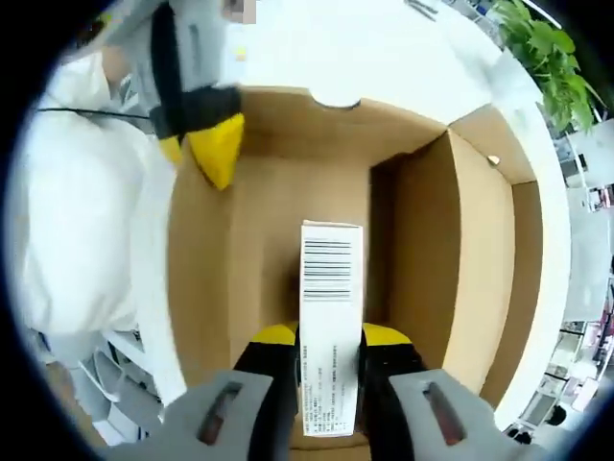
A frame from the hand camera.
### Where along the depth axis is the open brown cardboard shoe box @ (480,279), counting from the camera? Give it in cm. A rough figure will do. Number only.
11

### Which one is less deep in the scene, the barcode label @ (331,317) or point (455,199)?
barcode label @ (331,317)

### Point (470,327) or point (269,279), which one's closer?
point (470,327)

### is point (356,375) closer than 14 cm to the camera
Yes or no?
Yes

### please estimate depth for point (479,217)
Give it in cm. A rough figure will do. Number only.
11

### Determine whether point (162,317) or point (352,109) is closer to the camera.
point (352,109)

